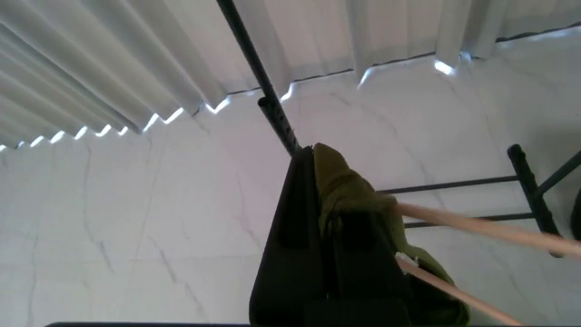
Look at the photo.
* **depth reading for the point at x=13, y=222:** 1.72 meters
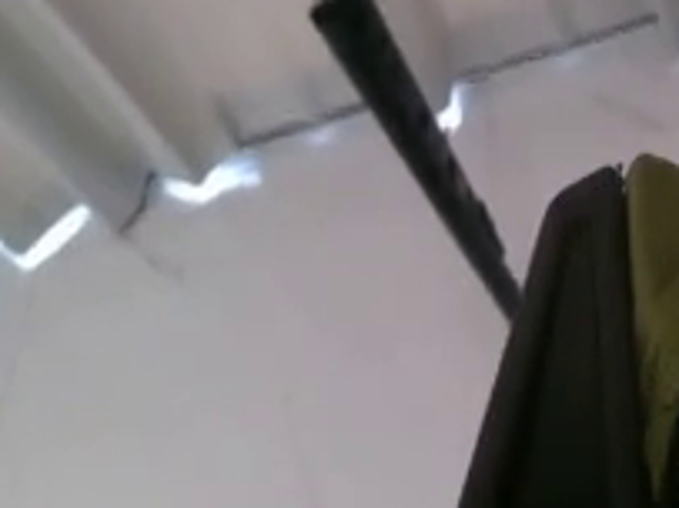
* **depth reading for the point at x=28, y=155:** 1.81 meters
